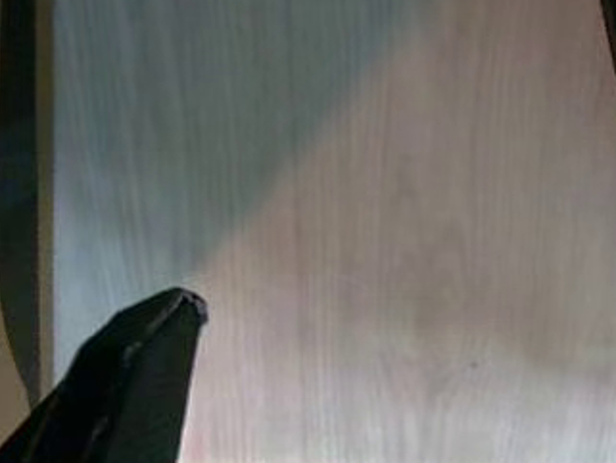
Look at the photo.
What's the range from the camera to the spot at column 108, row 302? Roughly 44.2 cm.
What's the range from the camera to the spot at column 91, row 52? Roughly 38.5 cm.
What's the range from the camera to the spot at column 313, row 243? Roughly 41.0 cm.
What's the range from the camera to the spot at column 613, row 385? Roughly 42.9 cm.
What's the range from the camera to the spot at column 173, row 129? Roughly 39.3 cm.
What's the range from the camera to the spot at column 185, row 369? Roughly 10.7 cm.
